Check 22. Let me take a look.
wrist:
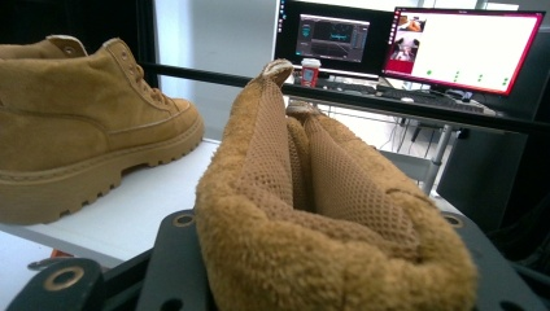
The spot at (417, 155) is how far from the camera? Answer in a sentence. Seen from the camera, the spot at (417, 155) lies at a depth of 6 ft.
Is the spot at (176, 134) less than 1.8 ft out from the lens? yes
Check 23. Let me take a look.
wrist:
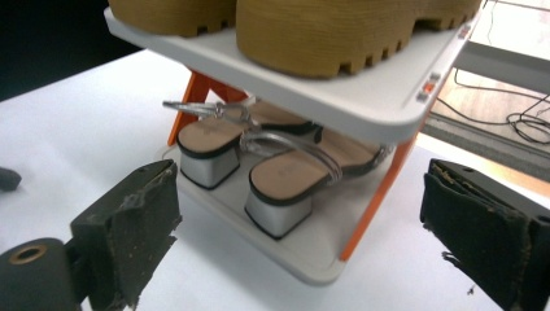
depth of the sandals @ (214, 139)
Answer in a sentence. The sandals @ (214, 139) sits 1 ft from the camera.
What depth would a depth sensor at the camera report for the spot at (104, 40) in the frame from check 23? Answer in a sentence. The spot at (104, 40) in the frame from check 23 is at a depth of 3 ft.
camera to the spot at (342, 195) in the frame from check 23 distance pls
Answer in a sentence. The z-distance from the camera to the spot at (342, 195) in the frame from check 23 is 1 ft.
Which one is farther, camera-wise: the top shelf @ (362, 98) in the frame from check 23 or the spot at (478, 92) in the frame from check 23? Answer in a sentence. Of the top shelf @ (362, 98) in the frame from check 23 and the spot at (478, 92) in the frame from check 23, the more remote from the camera is the spot at (478, 92) in the frame from check 23.
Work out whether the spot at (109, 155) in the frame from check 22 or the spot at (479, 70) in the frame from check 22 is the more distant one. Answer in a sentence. When the spot at (109, 155) in the frame from check 22 and the spot at (479, 70) in the frame from check 22 are compared by camera distance, the farther is the spot at (479, 70) in the frame from check 22.
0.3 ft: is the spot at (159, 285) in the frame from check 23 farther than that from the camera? yes
